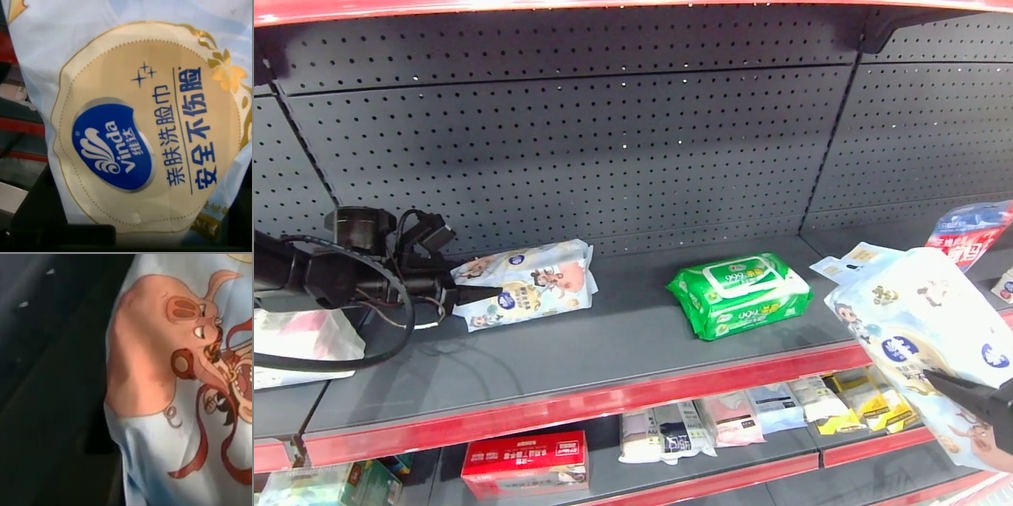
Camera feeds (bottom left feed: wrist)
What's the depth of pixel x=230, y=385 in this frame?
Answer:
Approximately 8.6 centimeters.
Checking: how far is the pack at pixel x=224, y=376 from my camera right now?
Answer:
8.7 centimeters or so.
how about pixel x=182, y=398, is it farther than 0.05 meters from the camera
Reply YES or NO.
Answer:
YES
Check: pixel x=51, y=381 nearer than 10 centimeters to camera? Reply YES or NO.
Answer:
NO
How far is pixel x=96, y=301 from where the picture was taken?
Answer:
Looks like 25.2 centimeters.
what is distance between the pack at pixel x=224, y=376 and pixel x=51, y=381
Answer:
16.8 centimeters or so.
